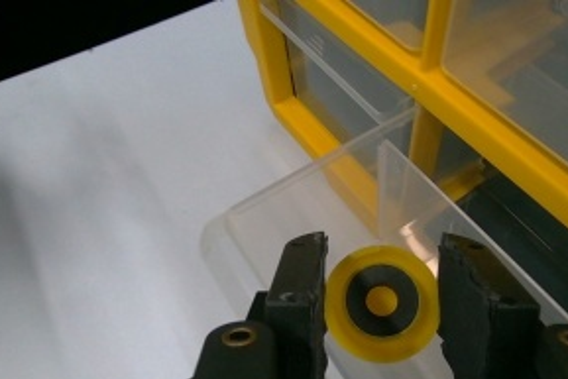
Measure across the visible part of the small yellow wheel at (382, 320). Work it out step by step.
Real span ≈ 2.3 cm
Edges: (382, 246), (382, 362)
Span in the image = 362 - 246 = 116 px
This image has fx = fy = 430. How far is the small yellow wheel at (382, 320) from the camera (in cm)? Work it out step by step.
Distance from the camera = focal length * real span / span in the image = 430 * 2.3 / 116 = 8.5 cm
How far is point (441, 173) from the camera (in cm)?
22.6
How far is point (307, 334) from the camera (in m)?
0.07
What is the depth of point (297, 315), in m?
0.07
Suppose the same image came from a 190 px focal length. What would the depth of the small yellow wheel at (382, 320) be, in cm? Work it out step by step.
Distance from the camera = focal length * real span / span in the image = 190 * 2.3 / 116 = 3.8 cm
